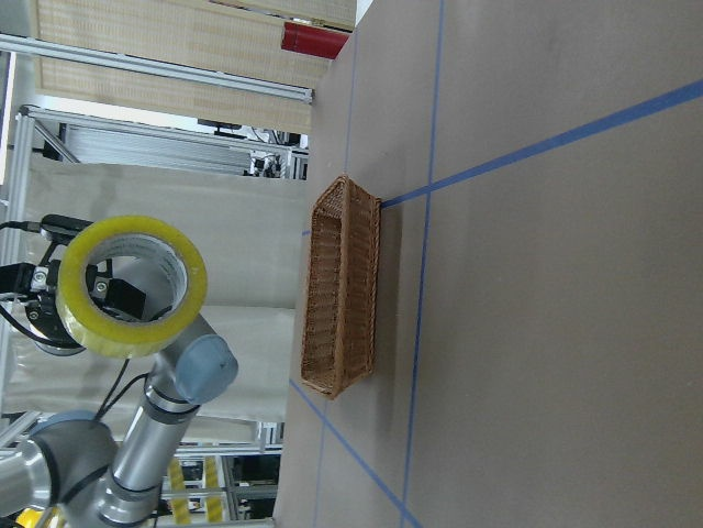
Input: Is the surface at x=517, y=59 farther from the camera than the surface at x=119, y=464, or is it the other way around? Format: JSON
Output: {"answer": "surface at x=119, y=464"}
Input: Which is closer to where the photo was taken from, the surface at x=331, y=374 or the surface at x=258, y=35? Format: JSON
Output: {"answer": "surface at x=331, y=374"}
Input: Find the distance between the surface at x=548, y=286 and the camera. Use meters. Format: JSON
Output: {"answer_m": 0.407}
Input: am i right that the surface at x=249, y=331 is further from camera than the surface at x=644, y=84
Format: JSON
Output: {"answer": true}
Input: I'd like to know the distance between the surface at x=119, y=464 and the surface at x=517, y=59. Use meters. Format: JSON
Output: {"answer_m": 0.693}
